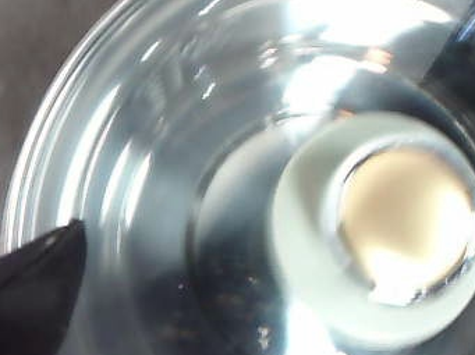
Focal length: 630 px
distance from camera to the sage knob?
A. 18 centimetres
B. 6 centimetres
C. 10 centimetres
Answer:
A. 18 centimetres
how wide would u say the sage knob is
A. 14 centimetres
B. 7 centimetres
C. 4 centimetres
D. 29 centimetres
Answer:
B. 7 centimetres
